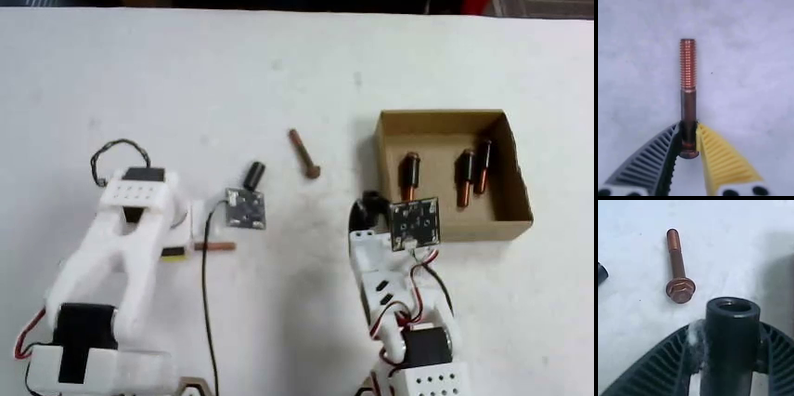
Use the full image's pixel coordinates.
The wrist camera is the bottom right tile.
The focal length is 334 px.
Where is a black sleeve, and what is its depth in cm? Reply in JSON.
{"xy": [727, 355], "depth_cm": 11.9}
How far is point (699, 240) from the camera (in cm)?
29.1
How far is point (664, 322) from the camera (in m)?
0.23
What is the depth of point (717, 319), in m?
0.12
